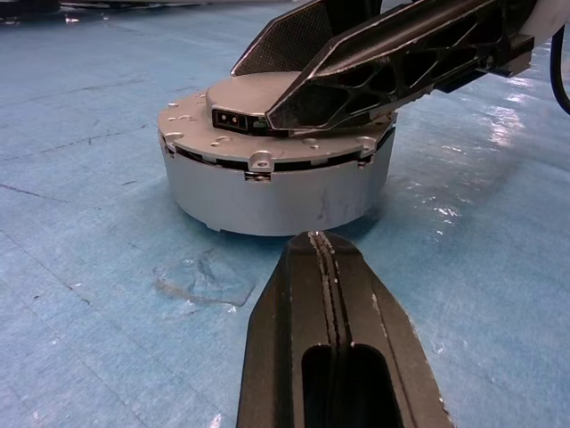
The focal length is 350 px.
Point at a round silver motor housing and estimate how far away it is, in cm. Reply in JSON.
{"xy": [264, 186], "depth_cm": 11.3}
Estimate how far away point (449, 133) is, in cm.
23.6
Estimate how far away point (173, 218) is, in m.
0.144
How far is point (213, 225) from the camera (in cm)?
12.9
